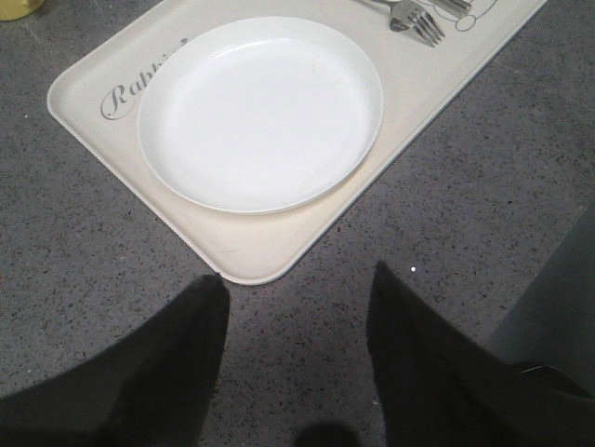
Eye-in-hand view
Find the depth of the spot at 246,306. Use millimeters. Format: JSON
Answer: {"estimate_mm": 289}
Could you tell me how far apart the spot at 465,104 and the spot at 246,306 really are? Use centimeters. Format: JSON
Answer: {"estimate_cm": 22.0}
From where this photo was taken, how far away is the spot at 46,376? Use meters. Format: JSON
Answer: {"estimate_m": 0.280}
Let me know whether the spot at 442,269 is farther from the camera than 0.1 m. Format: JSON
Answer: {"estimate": true}
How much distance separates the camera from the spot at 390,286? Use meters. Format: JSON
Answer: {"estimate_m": 0.107}
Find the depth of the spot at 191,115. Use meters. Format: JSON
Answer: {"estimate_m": 0.364}
